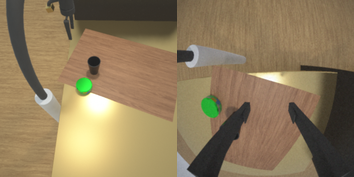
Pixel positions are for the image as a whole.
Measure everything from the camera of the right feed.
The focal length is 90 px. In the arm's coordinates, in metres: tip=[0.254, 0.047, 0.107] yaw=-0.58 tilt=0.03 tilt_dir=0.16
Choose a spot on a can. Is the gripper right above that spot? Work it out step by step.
Can: at (211, 106)
Going straight down, the gripper lands at: (268, 84)
Error right in the picture ≈ -0.205 m
Error up in the picture ≈ -0.070 m
Picture right, in the arm's axes = (cos(yaw), sin(yaw)) = (cos(-0.58), sin(-0.58)) = (0.836, -0.548)
Picture up, in the arm's axes = (-sin(yaw), cos(yaw)) = (0.548, 0.836)
Move = error right · picture right + error up · picture up = -0.205 · (0.836, -0.548) + (-0.070) · (0.548, 0.836) = (-0.210, 0.054) m
New position = tip + move = (0.254, 0.047) + (-0.210, 0.054) = (0.044, 0.101) m
Distance to move = √((-0.210)² + 0.054²) = 0.217 m
Lined up (within 0.02 m)? 0.217 ≥ 0.02, so no
